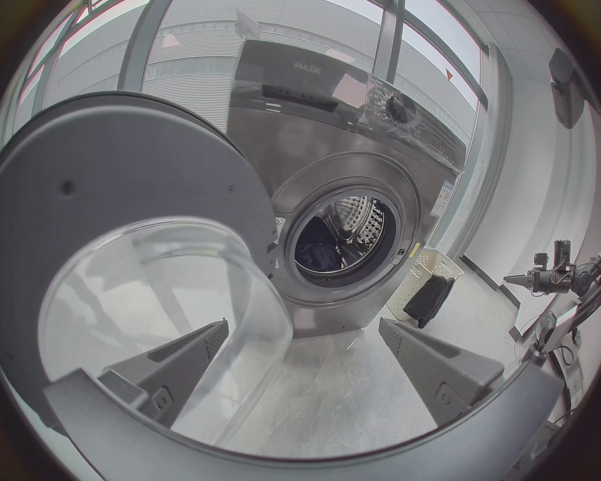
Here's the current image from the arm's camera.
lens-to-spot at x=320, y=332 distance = 24.2 inches
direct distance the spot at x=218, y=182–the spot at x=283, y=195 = 6.8 inches
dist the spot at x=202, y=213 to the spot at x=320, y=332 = 25.8 inches
